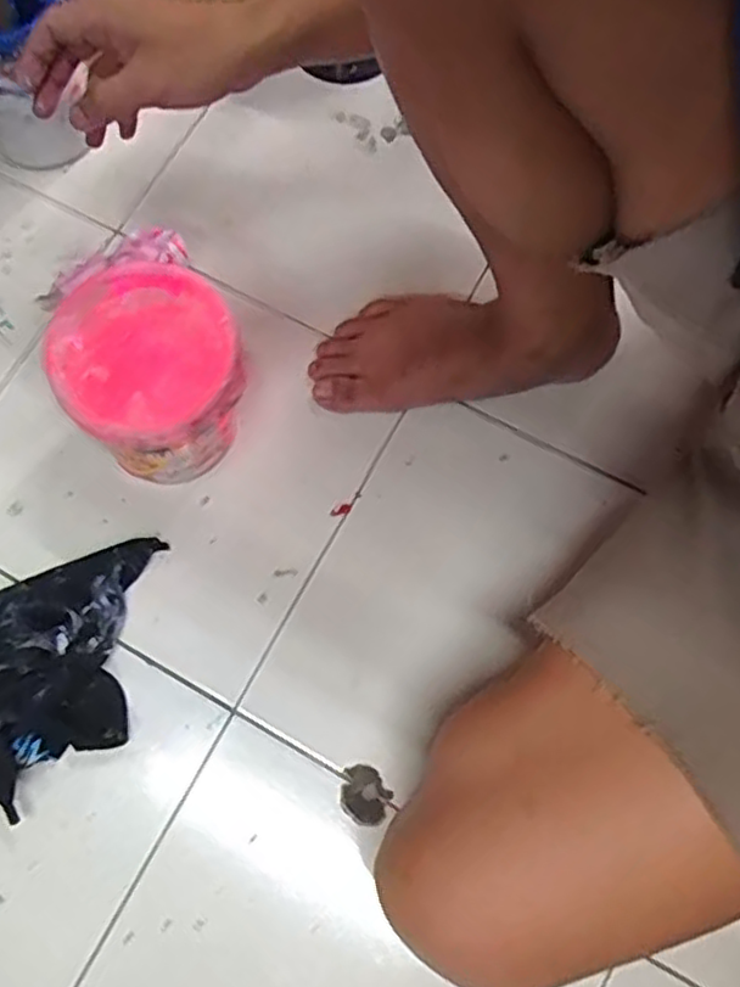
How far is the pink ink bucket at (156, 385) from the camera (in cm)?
57.1
